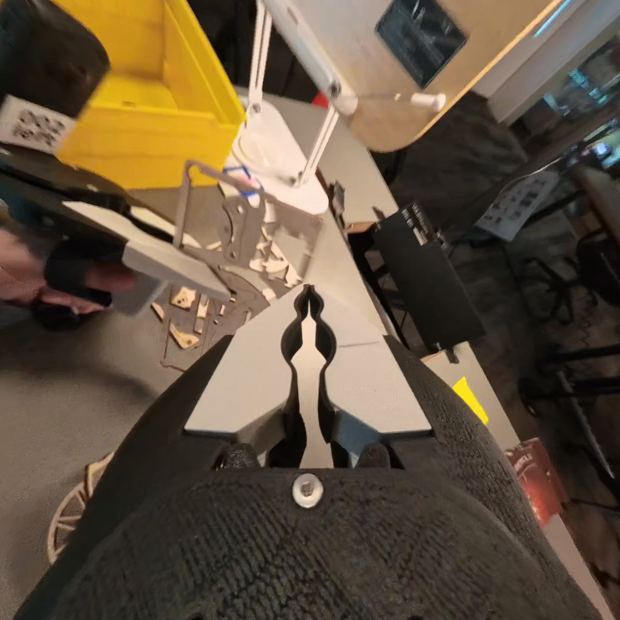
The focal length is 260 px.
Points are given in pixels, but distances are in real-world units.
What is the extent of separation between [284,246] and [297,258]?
0.082 ft

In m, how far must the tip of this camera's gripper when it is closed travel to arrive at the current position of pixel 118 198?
0.154

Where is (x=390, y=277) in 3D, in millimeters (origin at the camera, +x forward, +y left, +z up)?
(484, -150, 61)

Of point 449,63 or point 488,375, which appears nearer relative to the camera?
point 449,63

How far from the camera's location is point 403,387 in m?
0.076

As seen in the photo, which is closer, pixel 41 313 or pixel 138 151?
pixel 41 313

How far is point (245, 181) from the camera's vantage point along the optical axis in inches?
14.07

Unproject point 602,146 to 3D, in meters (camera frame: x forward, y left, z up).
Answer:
(4.045, -4.547, 2.548)

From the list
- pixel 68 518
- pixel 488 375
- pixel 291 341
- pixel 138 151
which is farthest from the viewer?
pixel 488 375

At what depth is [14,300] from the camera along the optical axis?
0.577ft

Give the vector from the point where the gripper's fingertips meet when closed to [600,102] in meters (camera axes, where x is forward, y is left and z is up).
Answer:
(3.574, -4.163, 2.955)

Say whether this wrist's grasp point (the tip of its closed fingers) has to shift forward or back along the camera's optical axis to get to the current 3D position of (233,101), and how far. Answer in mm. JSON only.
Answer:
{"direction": "forward", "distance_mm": 110}

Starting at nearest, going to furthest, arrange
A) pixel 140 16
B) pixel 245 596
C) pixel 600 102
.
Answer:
pixel 245 596 → pixel 140 16 → pixel 600 102

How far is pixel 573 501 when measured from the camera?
1.538 meters

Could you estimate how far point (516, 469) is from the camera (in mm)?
383

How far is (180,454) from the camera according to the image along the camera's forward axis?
0.060 meters

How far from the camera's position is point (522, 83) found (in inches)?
140.02

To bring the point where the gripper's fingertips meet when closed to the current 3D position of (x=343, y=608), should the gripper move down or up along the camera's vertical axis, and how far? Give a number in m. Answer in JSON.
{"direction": "down", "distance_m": 0.057}

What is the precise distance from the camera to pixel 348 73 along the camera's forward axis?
243 millimetres

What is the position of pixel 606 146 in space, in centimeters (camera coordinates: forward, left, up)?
(400.1, -456.7, 252.1)

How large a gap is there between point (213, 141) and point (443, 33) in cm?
21.8

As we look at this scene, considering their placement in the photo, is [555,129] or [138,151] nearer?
[138,151]

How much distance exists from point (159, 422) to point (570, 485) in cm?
246.1

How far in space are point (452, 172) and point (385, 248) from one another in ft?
8.509

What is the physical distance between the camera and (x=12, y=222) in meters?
0.155

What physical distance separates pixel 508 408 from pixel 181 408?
202.8 cm

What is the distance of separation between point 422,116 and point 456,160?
303.8 centimetres
